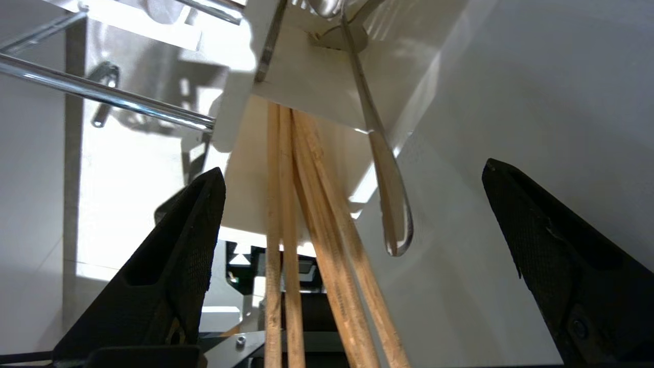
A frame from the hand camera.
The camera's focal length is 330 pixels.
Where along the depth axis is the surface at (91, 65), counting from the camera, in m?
0.732 m.
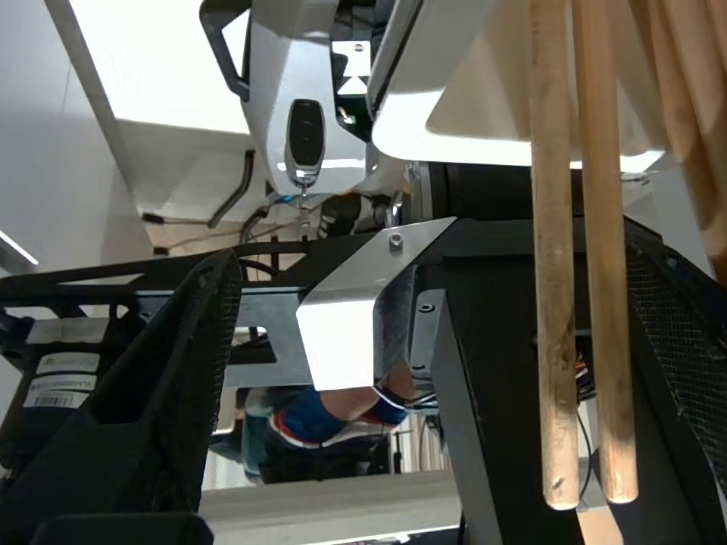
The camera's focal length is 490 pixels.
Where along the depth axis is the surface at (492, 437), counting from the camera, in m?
0.271 m.
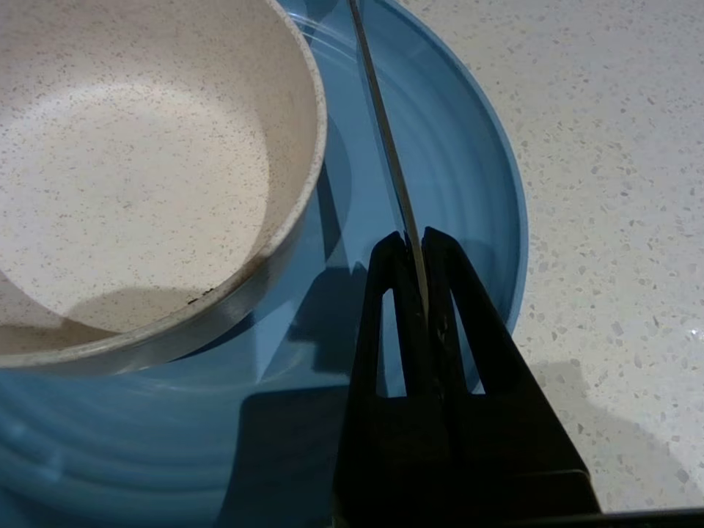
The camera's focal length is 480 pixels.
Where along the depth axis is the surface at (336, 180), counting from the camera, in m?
0.180 m.
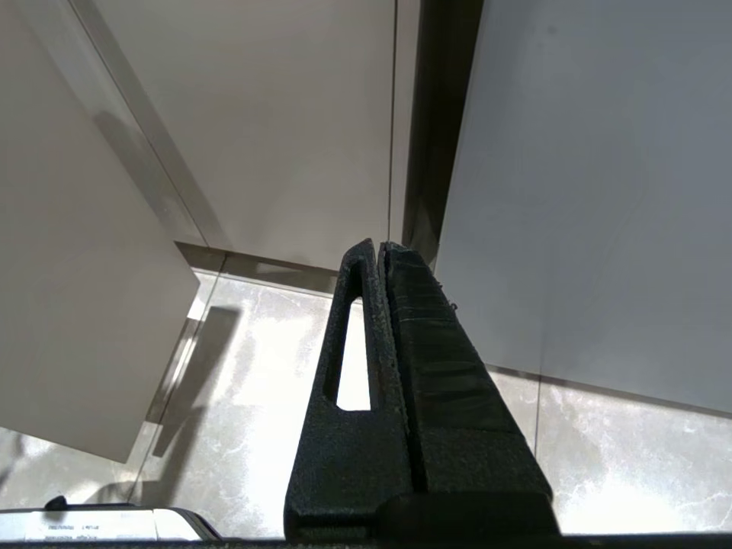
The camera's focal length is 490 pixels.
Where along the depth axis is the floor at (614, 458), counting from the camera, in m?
0.811 m.
